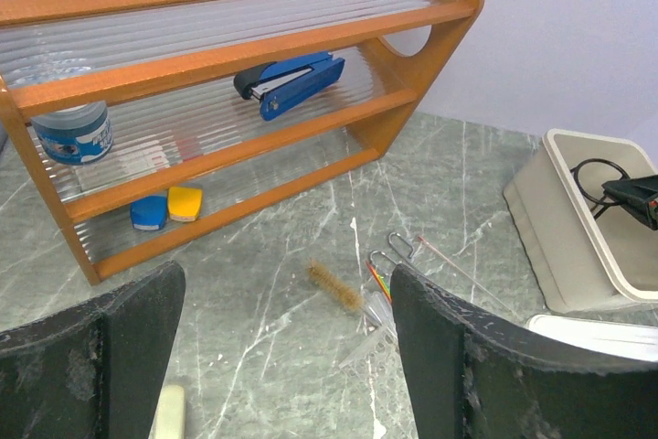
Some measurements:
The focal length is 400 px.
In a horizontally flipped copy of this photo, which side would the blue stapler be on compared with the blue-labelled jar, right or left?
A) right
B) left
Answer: B
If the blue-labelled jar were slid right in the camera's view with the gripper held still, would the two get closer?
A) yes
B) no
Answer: A
